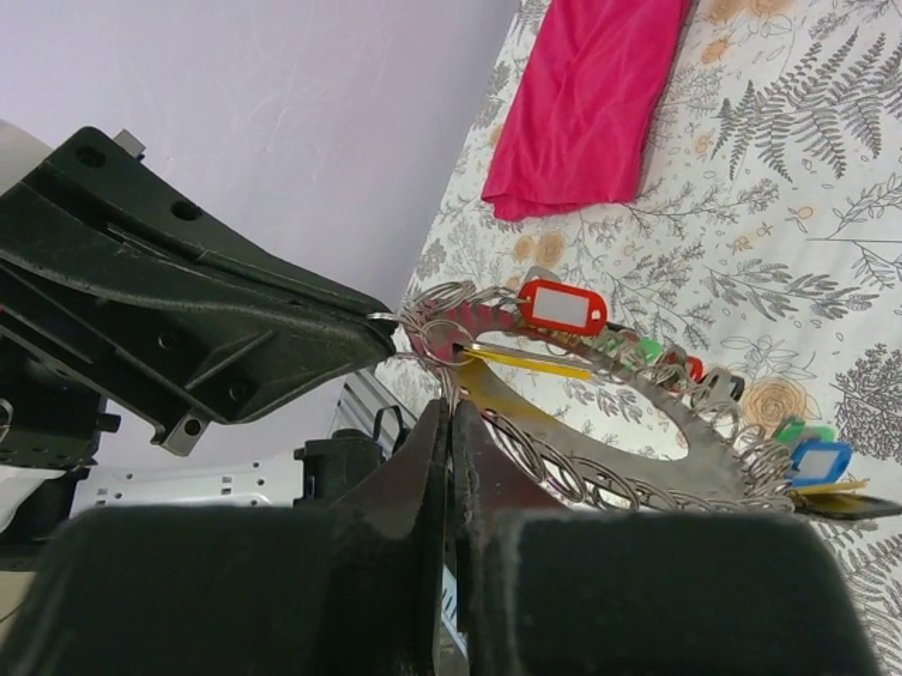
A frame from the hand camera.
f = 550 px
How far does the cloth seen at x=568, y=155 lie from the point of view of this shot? 0.513 metres.
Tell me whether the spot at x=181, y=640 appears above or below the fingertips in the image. Below.
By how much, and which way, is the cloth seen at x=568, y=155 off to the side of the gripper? Right 0.104 metres.
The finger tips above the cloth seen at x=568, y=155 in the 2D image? No.
